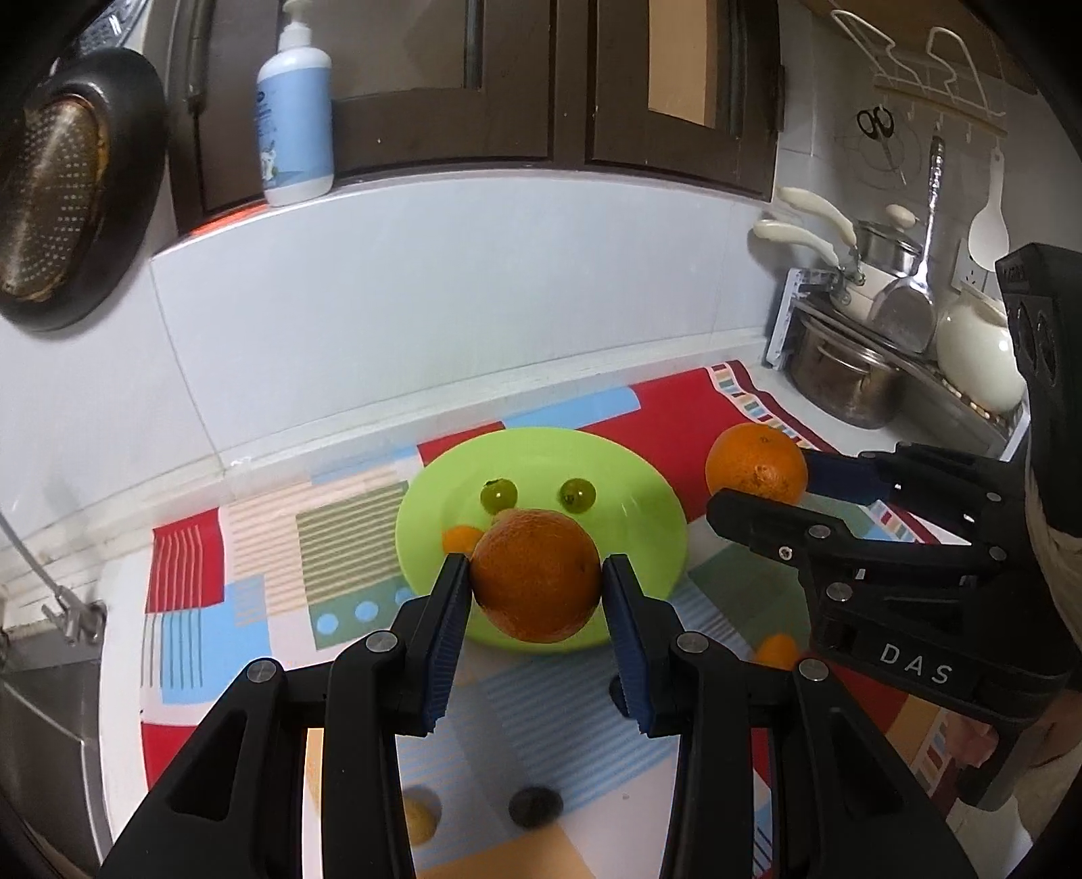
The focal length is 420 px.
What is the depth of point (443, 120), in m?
0.271
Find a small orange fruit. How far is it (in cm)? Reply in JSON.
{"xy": [535, 566], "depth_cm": 10.1}
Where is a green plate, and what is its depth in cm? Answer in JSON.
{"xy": [636, 517], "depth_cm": 31.4}
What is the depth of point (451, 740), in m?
0.192
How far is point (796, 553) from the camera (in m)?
0.103
